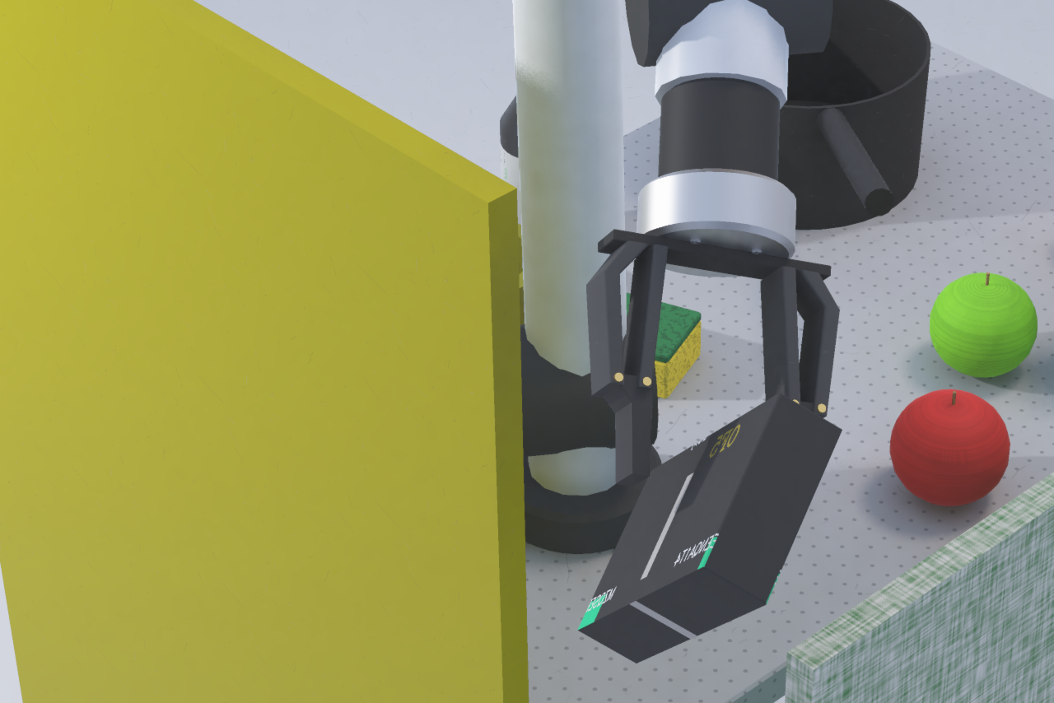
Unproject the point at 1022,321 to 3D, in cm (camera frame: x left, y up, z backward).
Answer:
(-36.0, 2.2, -214.6)

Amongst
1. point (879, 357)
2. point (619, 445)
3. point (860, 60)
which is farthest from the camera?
point (860, 60)

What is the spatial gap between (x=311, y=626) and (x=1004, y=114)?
0.905 m

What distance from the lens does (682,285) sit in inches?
90.12

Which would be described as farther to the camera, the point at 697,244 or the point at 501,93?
the point at 501,93

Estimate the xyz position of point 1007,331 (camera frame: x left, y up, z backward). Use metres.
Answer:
(-0.348, 0.015, -2.140)

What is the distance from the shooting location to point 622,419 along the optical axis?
147.9 cm

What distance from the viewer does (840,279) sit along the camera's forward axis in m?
2.292

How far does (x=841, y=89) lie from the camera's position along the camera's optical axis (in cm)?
248.2

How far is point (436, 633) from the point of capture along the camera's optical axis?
1738 mm

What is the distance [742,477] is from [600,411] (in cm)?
57.9

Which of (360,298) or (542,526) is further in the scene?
(542,526)

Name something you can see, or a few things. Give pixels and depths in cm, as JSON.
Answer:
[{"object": "box", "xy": [711, 531], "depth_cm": 139.7}]

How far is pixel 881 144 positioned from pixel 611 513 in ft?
1.526

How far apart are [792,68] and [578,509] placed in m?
0.610

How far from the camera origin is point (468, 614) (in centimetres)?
170.0

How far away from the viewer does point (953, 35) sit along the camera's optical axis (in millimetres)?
4008

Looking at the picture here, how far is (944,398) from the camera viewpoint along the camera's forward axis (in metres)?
2.041
